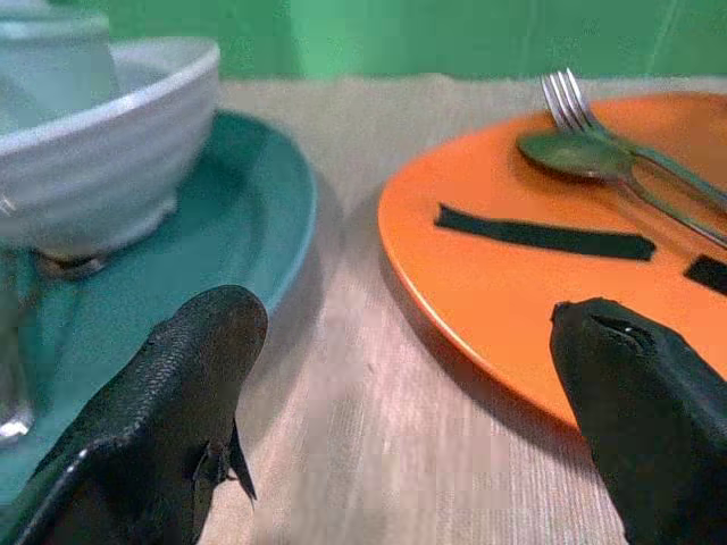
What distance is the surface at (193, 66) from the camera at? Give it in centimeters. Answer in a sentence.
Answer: Seen from the camera, the surface at (193, 66) lies at a depth of 16.4 cm.
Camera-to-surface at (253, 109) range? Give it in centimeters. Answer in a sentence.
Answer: The range from the camera to the surface at (253, 109) is 31.5 cm.
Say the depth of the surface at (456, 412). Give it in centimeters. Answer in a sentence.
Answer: The surface at (456, 412) appears at a camera distance of 14.9 cm.
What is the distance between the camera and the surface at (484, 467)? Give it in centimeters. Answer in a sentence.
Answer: From the viewpoint of this photo, the surface at (484, 467) is 13.6 cm away.
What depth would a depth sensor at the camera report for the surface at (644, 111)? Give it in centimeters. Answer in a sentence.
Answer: In this image, the depth of the surface at (644, 111) is roughly 25.8 cm.
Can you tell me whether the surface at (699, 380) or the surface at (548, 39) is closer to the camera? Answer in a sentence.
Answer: Of the surface at (699, 380) and the surface at (548, 39), the shallower in depth is the surface at (699, 380).
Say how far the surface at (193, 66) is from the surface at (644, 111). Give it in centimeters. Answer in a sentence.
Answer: The 3D distance between the surface at (193, 66) and the surface at (644, 111) comes to 23.8 cm.
